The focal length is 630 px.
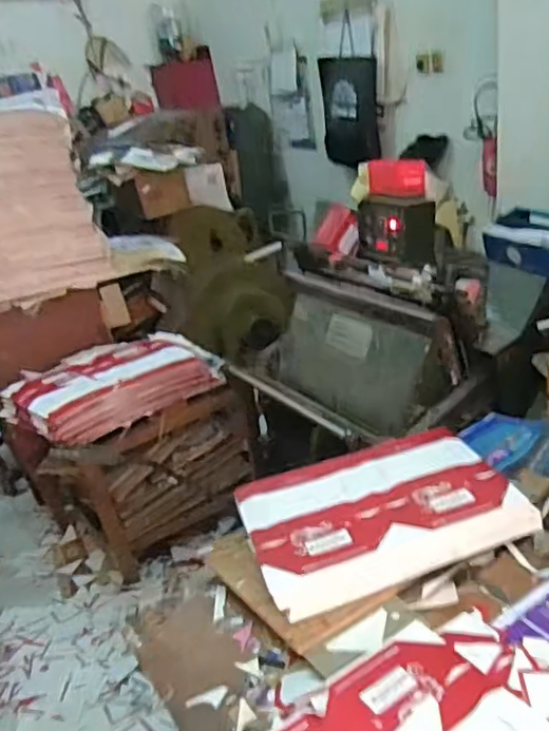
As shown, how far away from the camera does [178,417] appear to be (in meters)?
2.455

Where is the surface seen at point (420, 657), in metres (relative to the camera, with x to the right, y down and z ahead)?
(0.240, 0.489, 0.957)

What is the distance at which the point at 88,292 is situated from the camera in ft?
9.110

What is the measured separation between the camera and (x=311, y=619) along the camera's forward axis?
1.090 m

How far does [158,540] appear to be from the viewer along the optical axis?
2.578 metres

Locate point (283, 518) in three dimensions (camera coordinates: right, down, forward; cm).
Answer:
(2.0, 33.1, 131.7)

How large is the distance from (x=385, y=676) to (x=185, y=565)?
1784 mm

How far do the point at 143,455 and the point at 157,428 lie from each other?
0.378 ft

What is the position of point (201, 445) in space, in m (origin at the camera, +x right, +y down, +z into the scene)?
(-0.274, 0.345, 2.572)

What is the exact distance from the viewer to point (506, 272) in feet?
5.509

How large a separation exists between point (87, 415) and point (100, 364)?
353mm

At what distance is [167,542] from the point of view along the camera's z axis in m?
2.615

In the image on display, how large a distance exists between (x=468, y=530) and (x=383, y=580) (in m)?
0.205

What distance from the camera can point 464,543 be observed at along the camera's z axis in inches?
45.89

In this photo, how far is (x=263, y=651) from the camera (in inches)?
43.98

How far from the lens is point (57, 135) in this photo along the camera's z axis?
2.616m

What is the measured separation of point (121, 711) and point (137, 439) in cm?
94.1

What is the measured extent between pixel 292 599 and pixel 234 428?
1.533m
